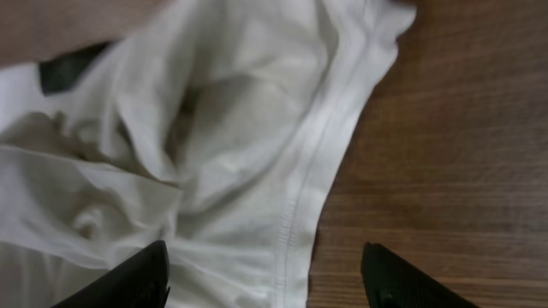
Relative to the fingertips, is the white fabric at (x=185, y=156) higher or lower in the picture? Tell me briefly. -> The white fabric at (x=185, y=156) is higher in the picture.
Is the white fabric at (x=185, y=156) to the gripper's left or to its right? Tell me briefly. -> Going by the photo, left.
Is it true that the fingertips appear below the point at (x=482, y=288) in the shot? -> No.
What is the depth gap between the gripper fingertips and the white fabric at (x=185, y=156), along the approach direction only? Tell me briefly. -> Around 0.055 meters forward.
